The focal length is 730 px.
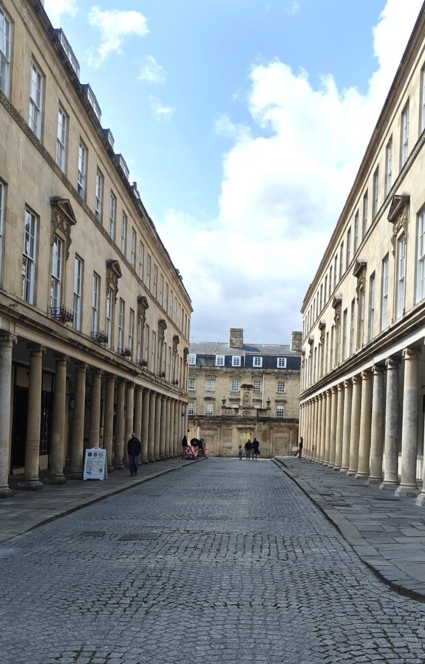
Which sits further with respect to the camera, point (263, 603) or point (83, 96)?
point (83, 96)

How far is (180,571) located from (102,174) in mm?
22615

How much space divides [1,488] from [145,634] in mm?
12193

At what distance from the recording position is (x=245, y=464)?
4990 centimetres

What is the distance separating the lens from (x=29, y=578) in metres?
8.82

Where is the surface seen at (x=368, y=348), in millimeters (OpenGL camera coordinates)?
(5976, -620, -28016)

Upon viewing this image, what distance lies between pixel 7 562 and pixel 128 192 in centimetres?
2626

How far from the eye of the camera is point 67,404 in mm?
32852

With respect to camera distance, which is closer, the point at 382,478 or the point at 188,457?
the point at 382,478

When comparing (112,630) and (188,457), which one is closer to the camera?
(112,630)

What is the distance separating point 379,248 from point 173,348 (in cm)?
2888

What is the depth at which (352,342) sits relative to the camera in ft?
117

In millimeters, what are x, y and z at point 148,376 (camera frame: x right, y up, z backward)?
(-3600, -2487, -40862)

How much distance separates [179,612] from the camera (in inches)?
288

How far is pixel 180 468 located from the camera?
1513 inches

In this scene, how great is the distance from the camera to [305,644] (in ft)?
20.7

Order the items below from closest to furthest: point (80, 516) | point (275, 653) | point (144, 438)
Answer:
point (275, 653) < point (80, 516) < point (144, 438)

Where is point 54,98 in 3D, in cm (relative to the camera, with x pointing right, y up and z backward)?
(-487, 721, -2253)

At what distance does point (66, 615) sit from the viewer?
7141 mm

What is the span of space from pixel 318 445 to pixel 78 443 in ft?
90.0

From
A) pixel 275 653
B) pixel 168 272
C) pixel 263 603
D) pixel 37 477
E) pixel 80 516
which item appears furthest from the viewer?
pixel 168 272

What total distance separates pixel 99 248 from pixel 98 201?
6.59 ft

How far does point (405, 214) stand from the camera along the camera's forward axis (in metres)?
22.8
